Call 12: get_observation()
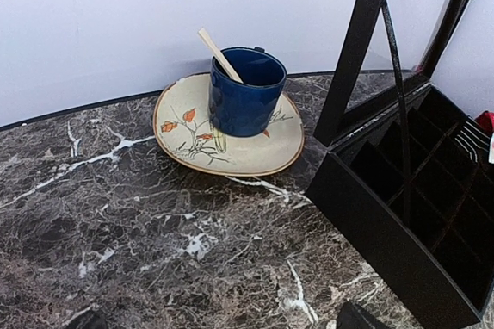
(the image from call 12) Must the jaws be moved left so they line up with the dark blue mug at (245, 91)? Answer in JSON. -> {"estimate": false}
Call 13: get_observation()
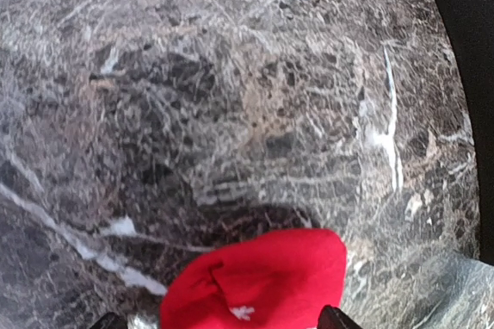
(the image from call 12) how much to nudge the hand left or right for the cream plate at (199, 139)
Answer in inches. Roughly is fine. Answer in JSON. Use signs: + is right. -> {"right_in": -1}
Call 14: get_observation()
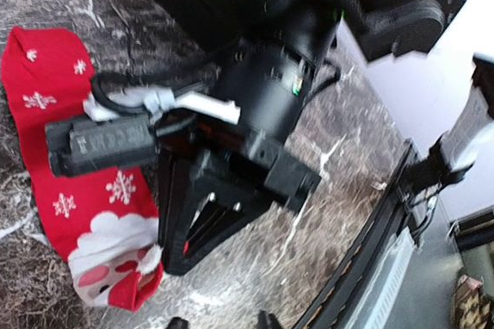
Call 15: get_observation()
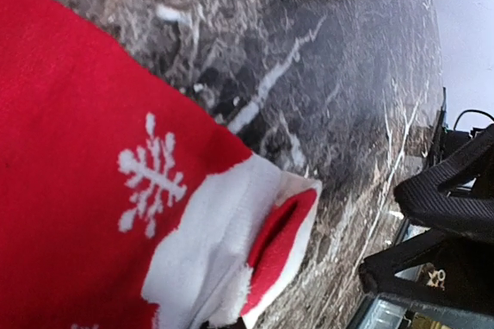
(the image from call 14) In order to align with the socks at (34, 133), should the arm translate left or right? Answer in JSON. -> {"estimate": "left"}
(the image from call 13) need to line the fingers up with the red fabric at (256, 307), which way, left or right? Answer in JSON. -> {"estimate": "right"}
